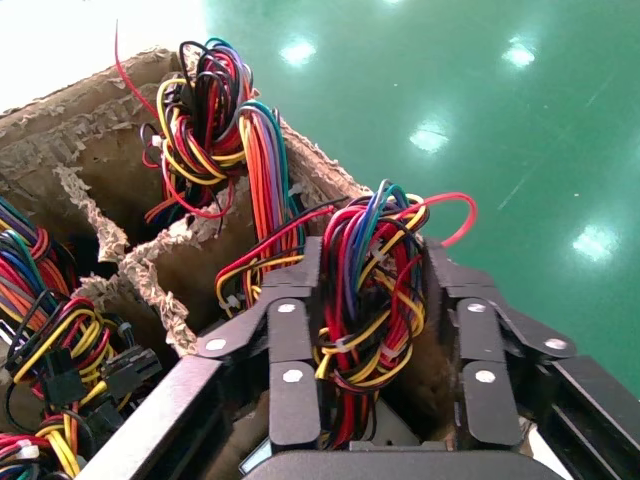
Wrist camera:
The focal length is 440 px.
Range to the surface at column 545, row 150? Roughly is fine. Answer in a sentence.
=> I'd estimate 1.3 metres.
How far away from the viewer does the surface at column 434, row 224 sit? Roughly is fine. Tell me briefly.
=> Somewhere near 1.2 metres.
Is the surface at column 345, row 146 at a shallower depth than the surface at column 222, row 194?
=> nope
